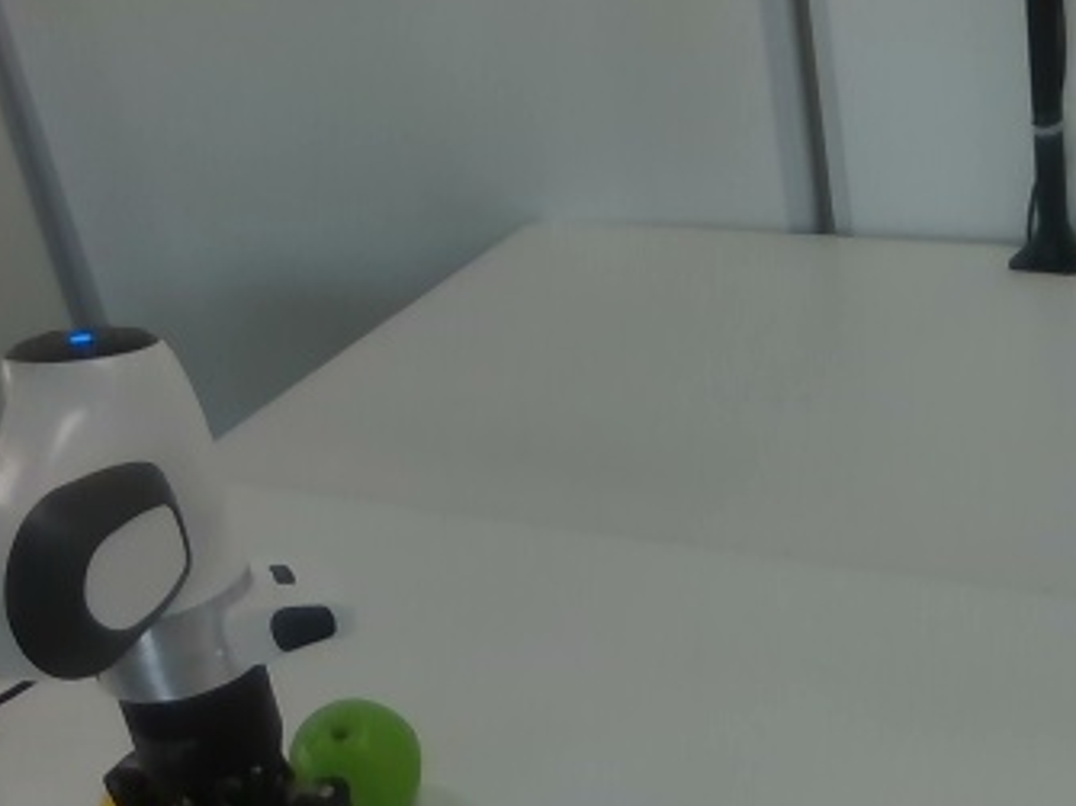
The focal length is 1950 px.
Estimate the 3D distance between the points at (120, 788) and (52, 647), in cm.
22.9
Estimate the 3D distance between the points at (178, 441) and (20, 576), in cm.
11.9
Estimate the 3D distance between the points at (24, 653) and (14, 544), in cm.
4.9
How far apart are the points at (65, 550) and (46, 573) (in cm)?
1.3
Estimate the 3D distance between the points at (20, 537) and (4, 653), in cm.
5.3
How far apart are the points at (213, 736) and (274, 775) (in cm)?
4.8
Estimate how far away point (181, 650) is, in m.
0.962
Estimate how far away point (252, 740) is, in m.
1.013
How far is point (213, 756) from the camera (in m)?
1.002
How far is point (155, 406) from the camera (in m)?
0.912
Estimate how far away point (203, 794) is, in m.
1.046
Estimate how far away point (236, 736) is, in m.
1.004
